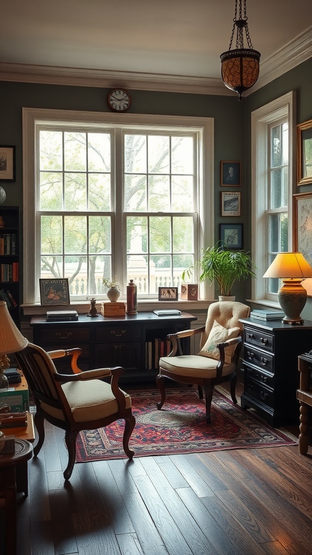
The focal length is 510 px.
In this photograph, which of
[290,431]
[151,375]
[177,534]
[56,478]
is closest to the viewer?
[177,534]

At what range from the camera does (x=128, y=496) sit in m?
3.07

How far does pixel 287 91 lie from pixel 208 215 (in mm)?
1623

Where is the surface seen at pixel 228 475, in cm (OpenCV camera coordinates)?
(48, 131, 336)

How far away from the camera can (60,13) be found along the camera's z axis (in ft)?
13.5

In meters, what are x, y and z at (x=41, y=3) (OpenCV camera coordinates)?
(-0.89, -2.14, 3.95)

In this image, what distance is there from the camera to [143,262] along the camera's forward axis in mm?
5973

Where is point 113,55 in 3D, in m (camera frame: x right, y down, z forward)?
(-0.42, -2.21, 5.05)

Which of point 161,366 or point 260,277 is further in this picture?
point 260,277

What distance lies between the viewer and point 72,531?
2.70m

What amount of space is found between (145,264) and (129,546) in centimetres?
375

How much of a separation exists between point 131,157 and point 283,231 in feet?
6.40

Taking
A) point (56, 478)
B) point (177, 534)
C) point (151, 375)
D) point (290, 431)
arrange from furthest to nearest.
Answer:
point (151, 375)
point (290, 431)
point (56, 478)
point (177, 534)

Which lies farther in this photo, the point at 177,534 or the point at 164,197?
the point at 164,197

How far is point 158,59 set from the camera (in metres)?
5.18

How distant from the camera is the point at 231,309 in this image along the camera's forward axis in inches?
199

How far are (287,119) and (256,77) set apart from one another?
7.21 feet

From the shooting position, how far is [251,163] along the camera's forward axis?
586 centimetres

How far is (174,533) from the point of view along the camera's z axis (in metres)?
2.65

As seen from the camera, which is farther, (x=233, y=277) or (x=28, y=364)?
(x=233, y=277)

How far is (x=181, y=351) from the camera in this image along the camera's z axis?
5441mm

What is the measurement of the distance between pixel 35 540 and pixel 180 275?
12.7ft

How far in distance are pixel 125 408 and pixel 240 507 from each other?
1.03 meters
